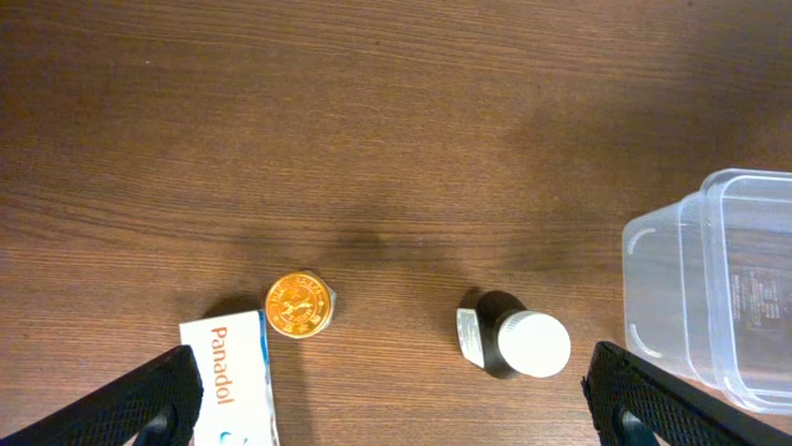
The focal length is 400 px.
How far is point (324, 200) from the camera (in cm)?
31.0
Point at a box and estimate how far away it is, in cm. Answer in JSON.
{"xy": [227, 340], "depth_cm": 25.6}
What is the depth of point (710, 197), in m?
0.228
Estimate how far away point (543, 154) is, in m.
0.331
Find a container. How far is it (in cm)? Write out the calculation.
Position in the image: (708, 247)
Opposite edges: (707, 179), (707, 384)
Apparent size = 384 - 179 = 205 px
Actual size ~ 11.6 cm
Distance from the camera = focal length * actual size / apparent size = 400 * 11.6 / 205 = 22.6 cm
